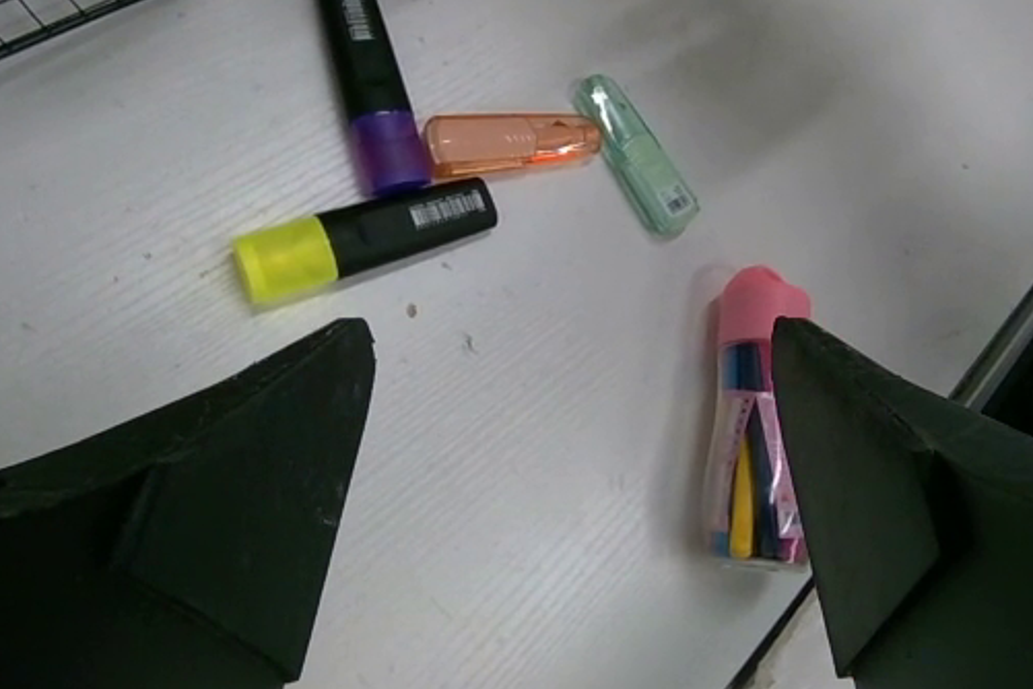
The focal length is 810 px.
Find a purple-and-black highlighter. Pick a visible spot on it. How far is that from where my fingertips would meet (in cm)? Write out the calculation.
Where the fingertips would meet: pixel (565, 335), depth ≈ 14.9 cm
Purple-and-black highlighter: pixel (392, 157), depth ≈ 32.7 cm
Forward = object depth − fingertip depth = 32.7 − 14.9 = 17.8 cm
Right of the fingertips ≈ -7.7 cm
Down from the fingertips ≈ -5.2 cm
Distance = √(forward² + right² + down²) = √(17.8² + (-7.7)² + (-5.2)²) = 20.1 cm
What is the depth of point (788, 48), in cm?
46.9
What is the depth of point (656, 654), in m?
0.330
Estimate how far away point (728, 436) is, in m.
0.345
